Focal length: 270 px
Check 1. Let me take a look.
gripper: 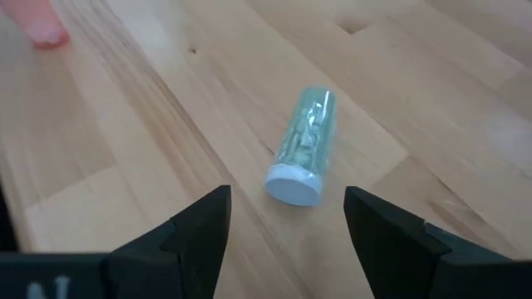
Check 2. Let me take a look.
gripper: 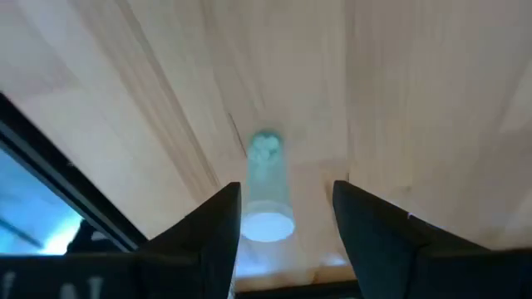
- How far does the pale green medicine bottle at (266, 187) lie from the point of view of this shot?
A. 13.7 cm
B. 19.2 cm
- A.
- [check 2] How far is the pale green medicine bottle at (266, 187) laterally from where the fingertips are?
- 1.0 cm left.
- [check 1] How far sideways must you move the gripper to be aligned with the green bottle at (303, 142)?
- 0.8 cm right.
